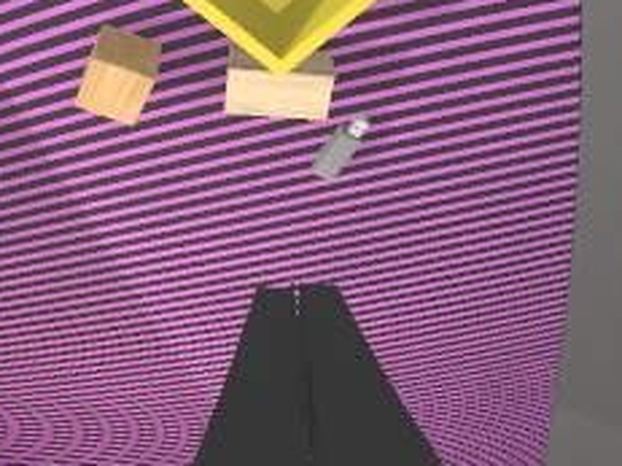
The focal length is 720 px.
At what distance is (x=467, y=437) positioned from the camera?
2.566 ft

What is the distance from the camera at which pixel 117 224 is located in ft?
1.607

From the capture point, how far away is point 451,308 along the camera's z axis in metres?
0.590

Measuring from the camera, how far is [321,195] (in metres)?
0.482

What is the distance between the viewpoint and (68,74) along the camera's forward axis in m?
0.393

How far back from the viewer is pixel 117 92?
0.364 metres

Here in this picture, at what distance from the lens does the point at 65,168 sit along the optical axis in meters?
0.447
